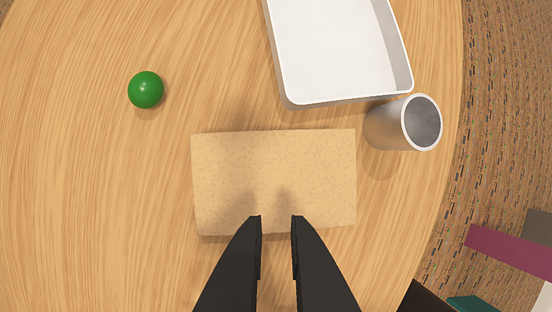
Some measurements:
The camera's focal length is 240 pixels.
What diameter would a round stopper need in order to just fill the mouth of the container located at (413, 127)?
about 4.6 cm

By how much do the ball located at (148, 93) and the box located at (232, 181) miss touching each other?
about 6.0 cm

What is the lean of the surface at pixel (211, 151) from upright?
about 90 degrees

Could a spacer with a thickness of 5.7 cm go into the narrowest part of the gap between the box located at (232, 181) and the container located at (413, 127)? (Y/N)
N

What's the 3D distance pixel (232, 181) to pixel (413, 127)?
about 19.7 cm

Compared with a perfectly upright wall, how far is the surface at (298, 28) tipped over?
about 90 degrees

